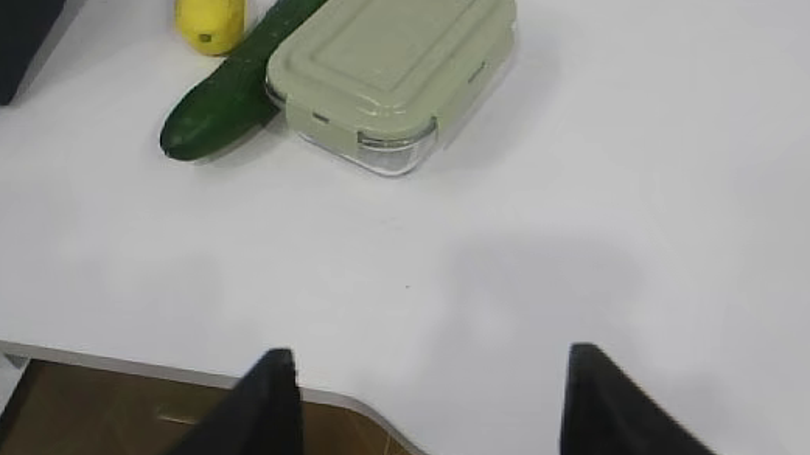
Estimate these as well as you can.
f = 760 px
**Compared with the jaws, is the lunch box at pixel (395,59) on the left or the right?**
Left

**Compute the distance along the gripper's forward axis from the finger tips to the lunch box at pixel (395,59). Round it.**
0.31m

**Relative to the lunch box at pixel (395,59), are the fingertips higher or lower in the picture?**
Lower

